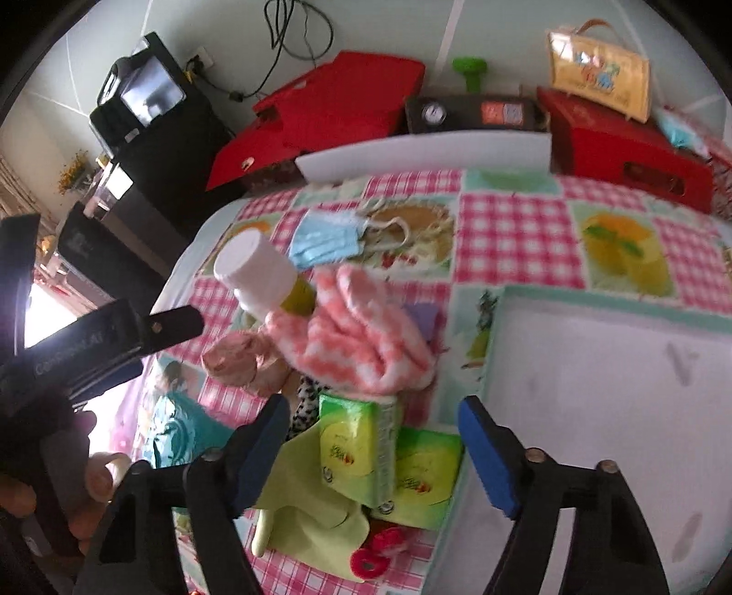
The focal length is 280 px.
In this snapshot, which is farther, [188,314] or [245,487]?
[188,314]

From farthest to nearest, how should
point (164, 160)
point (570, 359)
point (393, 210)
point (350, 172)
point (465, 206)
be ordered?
point (164, 160)
point (350, 172)
point (393, 210)
point (465, 206)
point (570, 359)

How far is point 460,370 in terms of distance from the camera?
19.7 cm

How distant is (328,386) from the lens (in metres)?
0.173

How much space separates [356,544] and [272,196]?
19.08 inches

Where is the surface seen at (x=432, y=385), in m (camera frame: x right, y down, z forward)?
(0.045, 0.046, 0.199)

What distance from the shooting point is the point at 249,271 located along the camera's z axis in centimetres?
18.7

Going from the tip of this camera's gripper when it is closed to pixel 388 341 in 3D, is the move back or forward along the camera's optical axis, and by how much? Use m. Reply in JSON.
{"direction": "forward", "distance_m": 0.042}

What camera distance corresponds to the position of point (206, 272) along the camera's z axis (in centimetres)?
37.5

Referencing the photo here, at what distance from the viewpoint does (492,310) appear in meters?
0.211

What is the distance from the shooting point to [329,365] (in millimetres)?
171

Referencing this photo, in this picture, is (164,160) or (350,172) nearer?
(350,172)

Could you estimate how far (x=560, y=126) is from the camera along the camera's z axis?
29.2 cm

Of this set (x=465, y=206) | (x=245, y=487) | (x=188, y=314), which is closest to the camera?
(x=245, y=487)

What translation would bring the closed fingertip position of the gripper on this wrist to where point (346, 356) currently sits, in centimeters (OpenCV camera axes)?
(-1.7, -1.6, 4.3)

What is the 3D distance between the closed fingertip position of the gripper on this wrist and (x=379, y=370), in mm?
35

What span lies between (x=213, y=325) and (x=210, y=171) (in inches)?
20.89

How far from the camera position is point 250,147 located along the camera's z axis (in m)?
0.495

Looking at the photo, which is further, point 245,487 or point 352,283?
point 352,283

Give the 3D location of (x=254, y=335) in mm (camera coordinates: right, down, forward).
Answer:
(-87, 9, 197)

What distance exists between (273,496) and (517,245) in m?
0.295

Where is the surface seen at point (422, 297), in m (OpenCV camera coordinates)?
(0.044, -0.022, 0.239)

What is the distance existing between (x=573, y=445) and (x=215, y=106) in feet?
3.499

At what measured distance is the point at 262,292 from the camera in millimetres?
204

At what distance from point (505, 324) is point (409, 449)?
4.49 inches

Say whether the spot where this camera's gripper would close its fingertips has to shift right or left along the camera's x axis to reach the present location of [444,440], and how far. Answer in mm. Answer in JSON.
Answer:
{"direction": "right", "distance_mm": 43}

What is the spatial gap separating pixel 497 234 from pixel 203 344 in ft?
1.168
